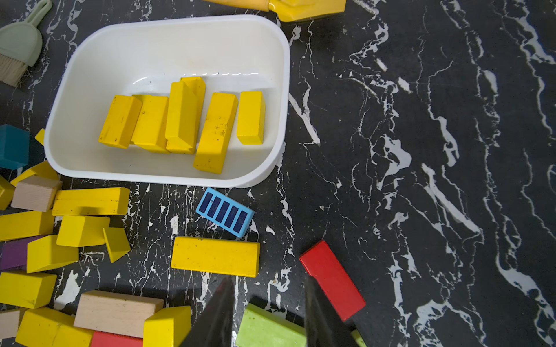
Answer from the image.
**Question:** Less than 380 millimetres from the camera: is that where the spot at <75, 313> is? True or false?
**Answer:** true

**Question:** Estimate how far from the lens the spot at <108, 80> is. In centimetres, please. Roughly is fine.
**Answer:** roughly 24 centimetres

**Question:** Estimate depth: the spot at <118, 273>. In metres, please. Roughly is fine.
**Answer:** roughly 0.22 metres

